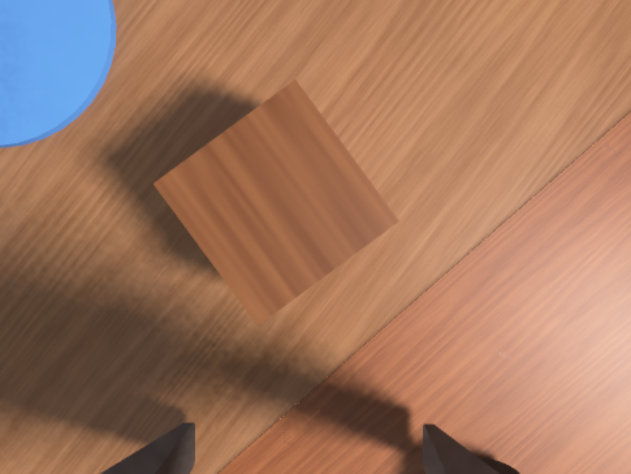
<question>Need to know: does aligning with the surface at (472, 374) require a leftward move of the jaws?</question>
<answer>Nope.</answer>
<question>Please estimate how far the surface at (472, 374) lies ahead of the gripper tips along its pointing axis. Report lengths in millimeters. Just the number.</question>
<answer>6</answer>
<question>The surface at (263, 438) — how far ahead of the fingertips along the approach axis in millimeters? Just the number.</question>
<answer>5</answer>
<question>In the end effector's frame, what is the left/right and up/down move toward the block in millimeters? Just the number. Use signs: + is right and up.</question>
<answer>(-6, +82)</answer>
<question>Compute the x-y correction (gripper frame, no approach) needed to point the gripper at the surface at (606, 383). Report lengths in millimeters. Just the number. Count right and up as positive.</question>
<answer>(+108, +19)</answer>
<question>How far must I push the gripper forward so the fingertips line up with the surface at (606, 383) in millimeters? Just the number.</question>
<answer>7</answer>
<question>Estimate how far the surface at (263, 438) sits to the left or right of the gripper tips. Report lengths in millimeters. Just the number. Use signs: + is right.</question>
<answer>-17</answer>
